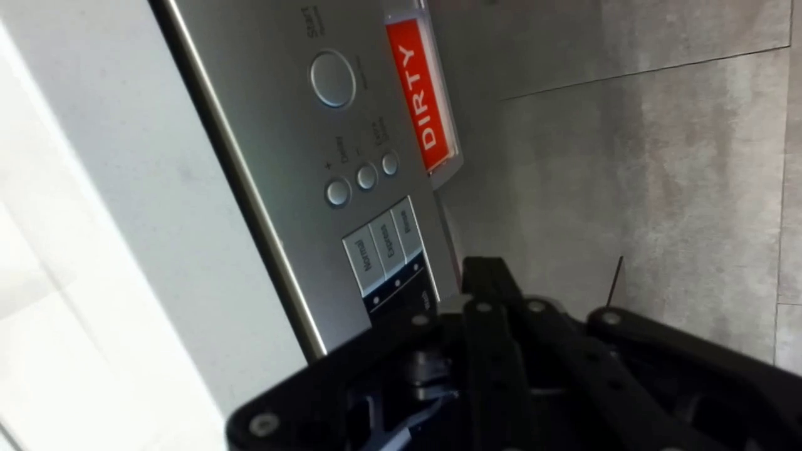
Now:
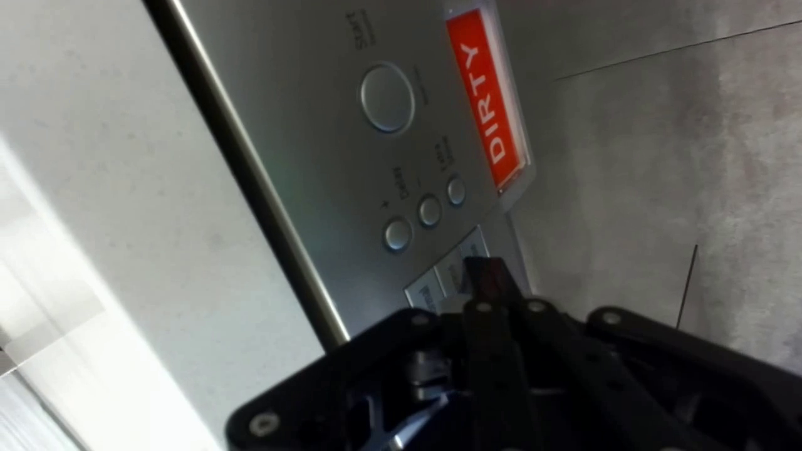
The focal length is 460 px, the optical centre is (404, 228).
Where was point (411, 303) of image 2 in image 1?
[348, 253]
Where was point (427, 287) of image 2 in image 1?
[361, 240]
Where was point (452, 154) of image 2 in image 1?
[387, 133]
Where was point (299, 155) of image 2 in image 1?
[258, 116]
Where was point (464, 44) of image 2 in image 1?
[402, 46]
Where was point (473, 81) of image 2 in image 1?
[409, 78]
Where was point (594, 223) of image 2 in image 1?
[534, 236]
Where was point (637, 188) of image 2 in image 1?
[572, 204]
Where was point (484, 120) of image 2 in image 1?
[417, 112]
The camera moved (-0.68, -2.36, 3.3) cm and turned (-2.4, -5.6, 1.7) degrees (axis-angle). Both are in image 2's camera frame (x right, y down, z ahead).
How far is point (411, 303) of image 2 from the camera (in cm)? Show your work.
Same point in image 1: (348, 253)
Lens distortion: small
Corrected for the turn = (348, 253) rotated by (2.4, 5.6, -1.7) degrees = (394, 235)
Disparity in y = 235 - 303 = -68 px
Pixels from centre = 235 - 228 = 7 px
Depth = (focal length · move down - pixels from centre · move ahead) / disparity = (460 · (-2.36) - 7 · 3.3) / (-68) = (-1085.6 - 23.1) / (-68) = -1108.7 / (-68) = 16.3 cm
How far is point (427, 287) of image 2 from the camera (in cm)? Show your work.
Same point in image 1: (361, 240)
Lens distortion: small
Corrected for the turn = (361, 240) rotated by (2.4, 5.6, -1.7) degrees = (406, 221)
Disparity in y = 221 - 287 = -66 px
Pixels from centre = 221 - 228 = -7 px
Depth = (focal length · move down - pixels from centre · move ahead) / disparity = (460 · (-2.36) - (-7) · 3.3) / (-66) = (-1085.6 - (-23.1)) / (-66) = -1062.5 / (-66) = 16.1 cm
